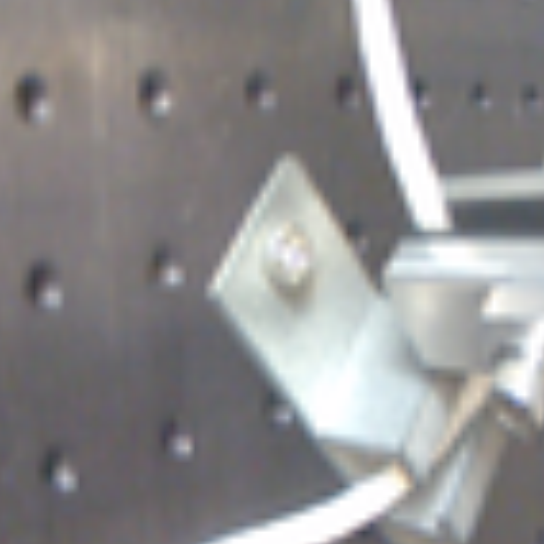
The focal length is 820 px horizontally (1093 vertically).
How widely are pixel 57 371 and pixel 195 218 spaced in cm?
3.6

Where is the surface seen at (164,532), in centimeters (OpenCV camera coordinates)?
(-2.1, 3.8, 15.4)

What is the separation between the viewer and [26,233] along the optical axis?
0.451 feet

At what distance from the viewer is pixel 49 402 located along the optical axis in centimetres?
14.0

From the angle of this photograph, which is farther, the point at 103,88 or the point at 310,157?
the point at 310,157

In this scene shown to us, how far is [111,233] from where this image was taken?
0.147 m

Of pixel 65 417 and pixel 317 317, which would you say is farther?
pixel 317 317

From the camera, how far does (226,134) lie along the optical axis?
16.2 cm

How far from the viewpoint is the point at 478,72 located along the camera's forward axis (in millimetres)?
211

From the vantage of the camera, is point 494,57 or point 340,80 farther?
point 494,57

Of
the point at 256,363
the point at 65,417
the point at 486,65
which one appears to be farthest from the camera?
the point at 486,65

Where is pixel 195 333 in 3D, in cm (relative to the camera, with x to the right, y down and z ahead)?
(-1.5, 0.9, 15.8)

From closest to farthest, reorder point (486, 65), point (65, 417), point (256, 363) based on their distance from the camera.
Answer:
point (65, 417) < point (256, 363) < point (486, 65)

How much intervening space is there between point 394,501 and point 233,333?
42mm

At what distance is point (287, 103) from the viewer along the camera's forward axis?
172mm

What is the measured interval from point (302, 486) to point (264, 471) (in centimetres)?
1.1

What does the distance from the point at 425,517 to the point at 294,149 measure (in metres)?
0.065

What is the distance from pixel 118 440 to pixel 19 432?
0.020 metres

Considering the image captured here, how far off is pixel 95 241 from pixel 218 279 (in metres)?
0.026

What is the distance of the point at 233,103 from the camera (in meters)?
0.164

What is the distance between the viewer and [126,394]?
0.490 feet

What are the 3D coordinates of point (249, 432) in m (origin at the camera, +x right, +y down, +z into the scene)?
(-0.005, 0.025, 0.166)

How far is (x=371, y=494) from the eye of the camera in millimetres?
163
